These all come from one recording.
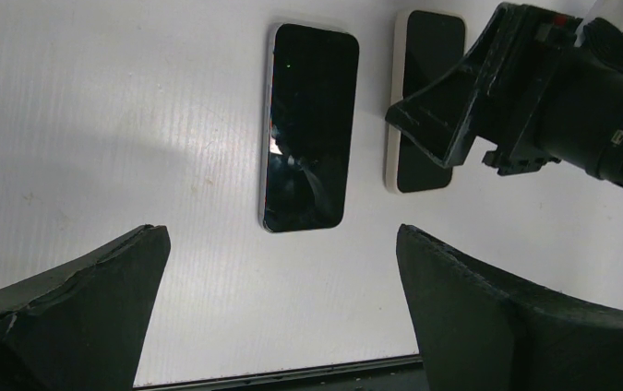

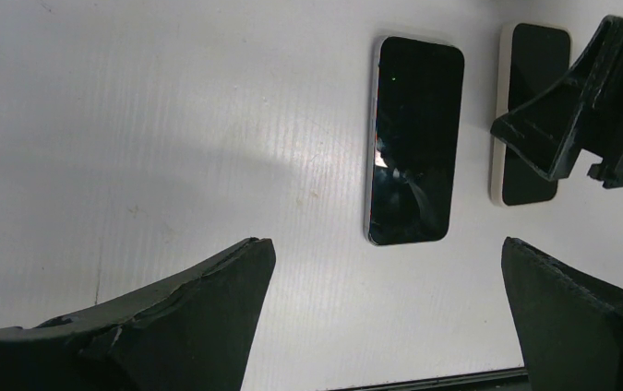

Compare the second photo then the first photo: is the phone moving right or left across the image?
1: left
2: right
1
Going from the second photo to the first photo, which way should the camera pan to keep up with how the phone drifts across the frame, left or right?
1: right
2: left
2
